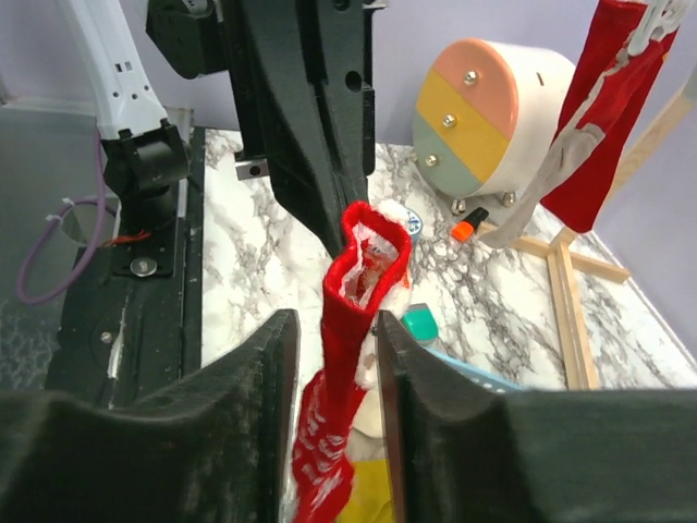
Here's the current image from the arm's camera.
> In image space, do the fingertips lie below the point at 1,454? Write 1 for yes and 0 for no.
0.
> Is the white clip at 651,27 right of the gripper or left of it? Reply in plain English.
The lateral correction needed for the white clip at 651,27 is to the right.
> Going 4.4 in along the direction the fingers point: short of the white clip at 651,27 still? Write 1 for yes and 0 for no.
1
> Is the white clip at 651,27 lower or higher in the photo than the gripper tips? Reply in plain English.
The white clip at 651,27 is higher in the photo.
